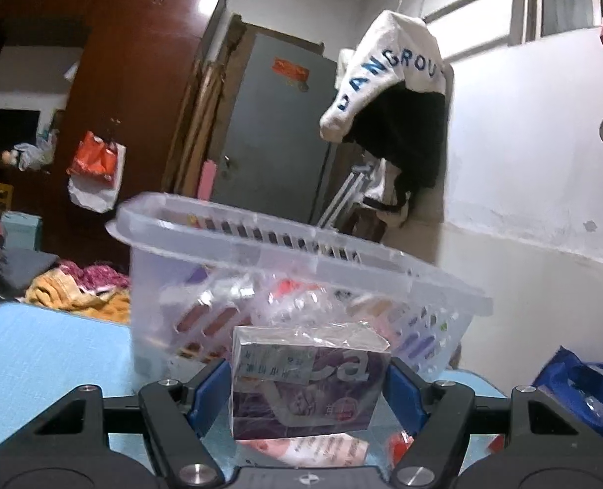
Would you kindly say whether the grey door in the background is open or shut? It appears shut.
Give me the range from the camera to the blue bag located at (592,395). I need it in mm. Just the number. 527
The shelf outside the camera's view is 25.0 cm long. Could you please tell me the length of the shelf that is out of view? 25.0 cm
Depth of the held box located at (310,392) from the viewer? I need it in mm. Just the number. 131
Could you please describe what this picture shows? A black gripper with blue finger pads holds a small purple plastic-wrapped package in front of a clear plastic basket on a light blue surface, with a grey door, hanging cloth items and a white wall behind.
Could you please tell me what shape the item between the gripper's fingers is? It is rectangular, like a small box.
